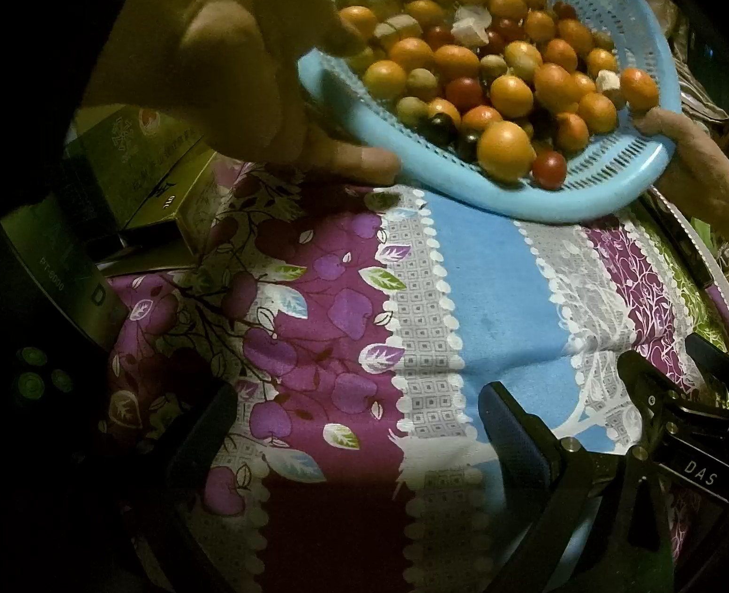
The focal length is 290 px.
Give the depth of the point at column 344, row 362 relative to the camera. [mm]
102
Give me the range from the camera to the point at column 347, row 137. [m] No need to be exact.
0.16
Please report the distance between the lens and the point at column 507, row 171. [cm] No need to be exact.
14
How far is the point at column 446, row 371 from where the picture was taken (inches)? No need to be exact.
4
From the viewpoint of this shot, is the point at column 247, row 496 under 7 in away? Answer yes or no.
Yes
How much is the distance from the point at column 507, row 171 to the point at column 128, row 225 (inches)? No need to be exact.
8
